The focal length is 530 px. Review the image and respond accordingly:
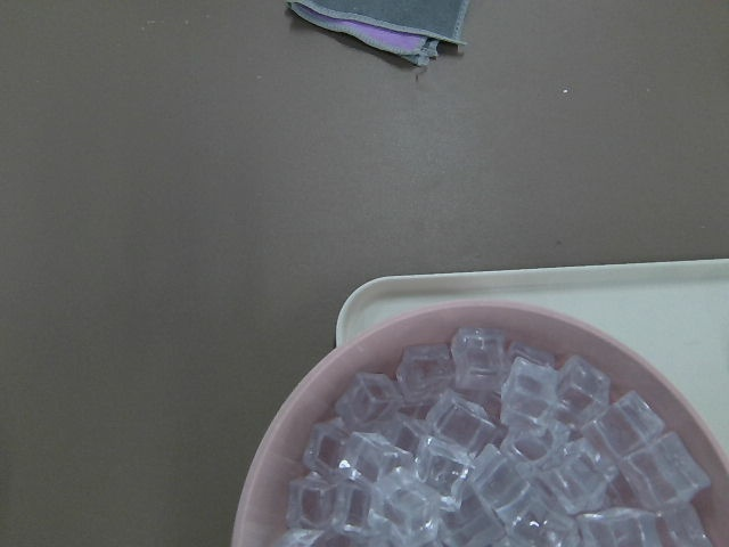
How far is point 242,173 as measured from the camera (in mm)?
360

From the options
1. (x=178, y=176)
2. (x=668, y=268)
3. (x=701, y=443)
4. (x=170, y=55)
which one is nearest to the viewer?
(x=701, y=443)

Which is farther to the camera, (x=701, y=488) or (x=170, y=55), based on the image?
(x=170, y=55)

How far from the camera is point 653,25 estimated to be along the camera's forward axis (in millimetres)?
408

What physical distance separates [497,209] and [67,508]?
1.025 ft

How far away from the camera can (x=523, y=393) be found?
0.759 feet

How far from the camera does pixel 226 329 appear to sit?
324 millimetres

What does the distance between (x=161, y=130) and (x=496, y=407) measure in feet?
0.95

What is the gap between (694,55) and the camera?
39.9 centimetres

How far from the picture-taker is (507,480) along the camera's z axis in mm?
227

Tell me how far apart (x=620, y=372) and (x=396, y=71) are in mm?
266

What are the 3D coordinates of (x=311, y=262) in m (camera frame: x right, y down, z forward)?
(-0.035, -0.006, 0.339)

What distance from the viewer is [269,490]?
0.714 ft

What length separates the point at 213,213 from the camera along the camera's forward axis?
1.147ft

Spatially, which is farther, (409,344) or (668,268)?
(668,268)

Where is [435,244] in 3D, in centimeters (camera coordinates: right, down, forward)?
(4.6, -1.8, 34.4)

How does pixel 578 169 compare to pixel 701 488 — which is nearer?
pixel 701 488

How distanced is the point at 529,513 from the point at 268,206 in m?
0.24

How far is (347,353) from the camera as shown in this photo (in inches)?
9.24

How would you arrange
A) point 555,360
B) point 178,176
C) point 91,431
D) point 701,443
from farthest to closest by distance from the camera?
point 178,176 > point 91,431 > point 555,360 > point 701,443

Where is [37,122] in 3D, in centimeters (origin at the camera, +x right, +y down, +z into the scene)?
(-23.2, -10.6, 37.1)

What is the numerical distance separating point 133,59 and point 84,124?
0.206ft

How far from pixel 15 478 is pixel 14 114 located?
247 mm
